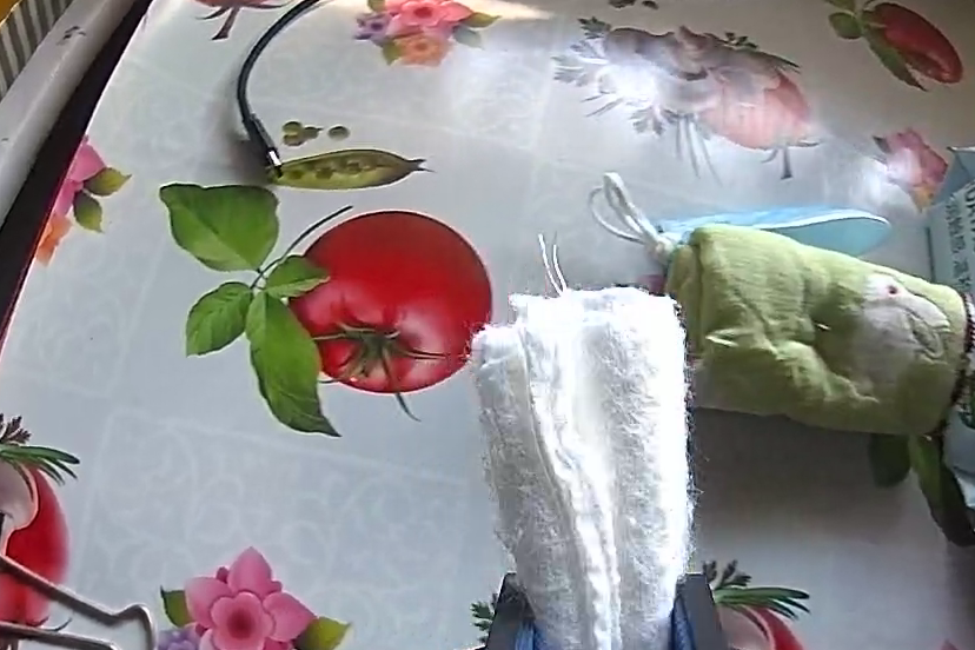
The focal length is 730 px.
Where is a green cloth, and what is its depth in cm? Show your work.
Position in the image: (821, 338)
Opposite edges: (796, 420), (827, 251)
Size in pixels = √((827 − 796)² + (420 − 251)²) = 172 px
Real size ≈ 5.7 cm
Distance = focal length × real size ÷ size in pixels = 730 × 5.7 ÷ 172 = 24.2 cm
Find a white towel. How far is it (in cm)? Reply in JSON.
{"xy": [578, 385], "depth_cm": 11.0}
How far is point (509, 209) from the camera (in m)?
0.255
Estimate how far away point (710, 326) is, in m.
0.212
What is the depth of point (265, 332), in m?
0.218
